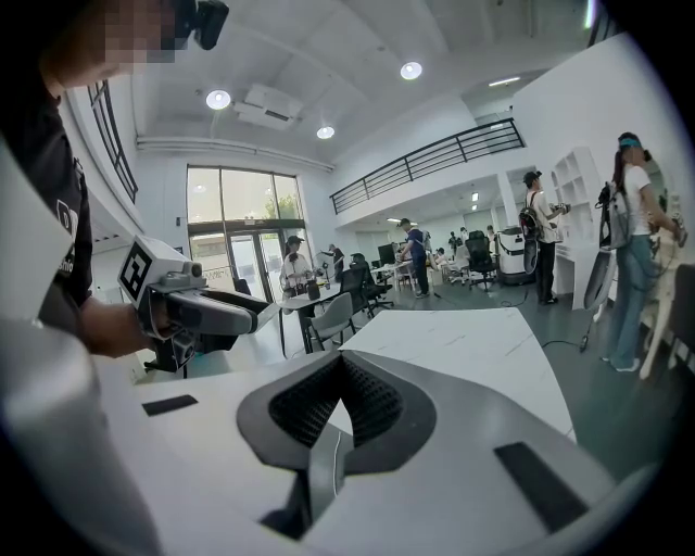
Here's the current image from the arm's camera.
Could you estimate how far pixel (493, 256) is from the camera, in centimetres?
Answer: 279.5
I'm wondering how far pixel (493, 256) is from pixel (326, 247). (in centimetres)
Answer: 496.4
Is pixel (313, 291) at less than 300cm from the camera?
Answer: Yes
